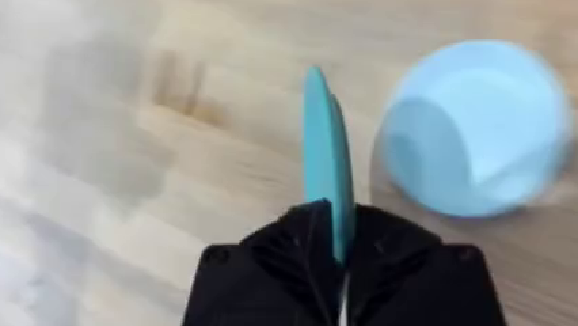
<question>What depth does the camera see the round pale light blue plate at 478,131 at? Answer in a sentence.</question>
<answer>The estimated depth of the round pale light blue plate at 478,131 from the camera is 31.4 centimetres.</answer>
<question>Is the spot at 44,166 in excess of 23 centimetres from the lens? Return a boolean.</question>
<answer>True</answer>
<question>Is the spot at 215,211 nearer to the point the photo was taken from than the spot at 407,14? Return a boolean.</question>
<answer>False</answer>
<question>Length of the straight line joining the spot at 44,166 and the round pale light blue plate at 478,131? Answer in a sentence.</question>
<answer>The distance from the spot at 44,166 to the round pale light blue plate at 478,131 is 40.1 centimetres.</answer>
